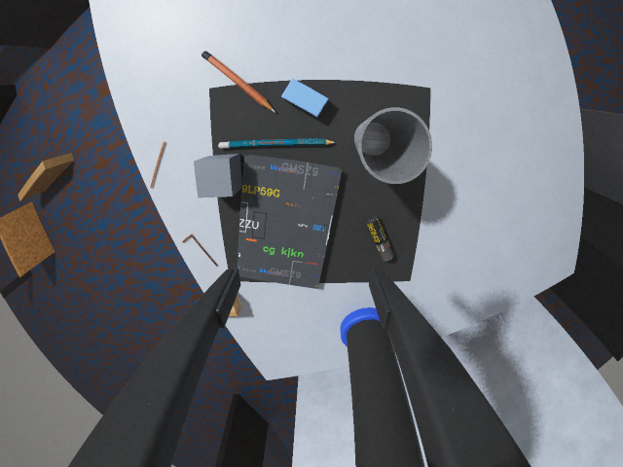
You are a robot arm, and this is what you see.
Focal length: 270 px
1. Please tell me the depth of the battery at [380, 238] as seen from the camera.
35.4 cm.
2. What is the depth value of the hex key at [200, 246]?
38.2 cm.
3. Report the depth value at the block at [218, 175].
29.6 cm.
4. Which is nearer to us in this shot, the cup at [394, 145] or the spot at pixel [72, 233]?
The cup at [394, 145].
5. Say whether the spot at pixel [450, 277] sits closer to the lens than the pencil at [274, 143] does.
No.
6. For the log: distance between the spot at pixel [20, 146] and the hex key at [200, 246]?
232.0 cm.
